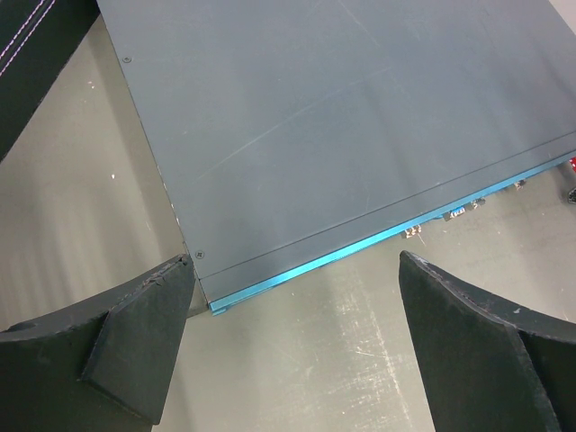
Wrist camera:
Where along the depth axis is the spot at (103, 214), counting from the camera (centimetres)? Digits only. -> 25.5
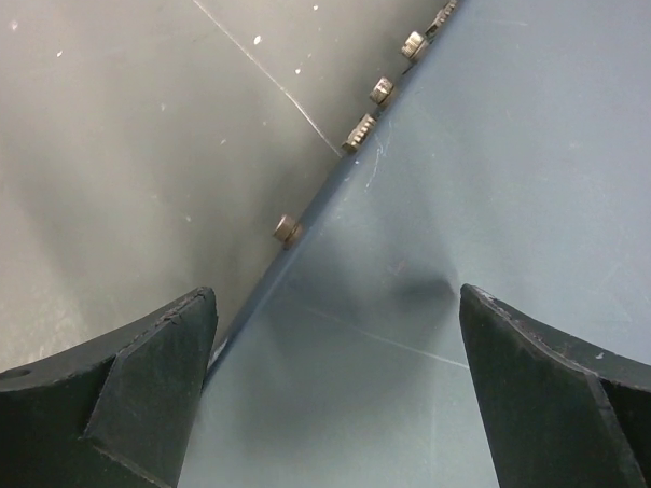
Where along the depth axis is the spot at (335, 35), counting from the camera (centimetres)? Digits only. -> 18.3
